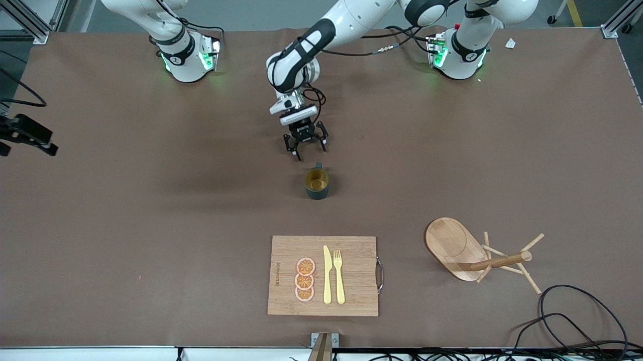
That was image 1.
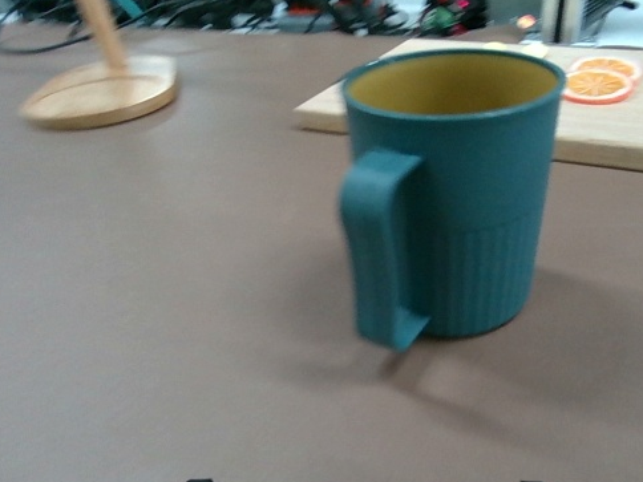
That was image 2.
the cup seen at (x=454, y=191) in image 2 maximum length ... 12 cm
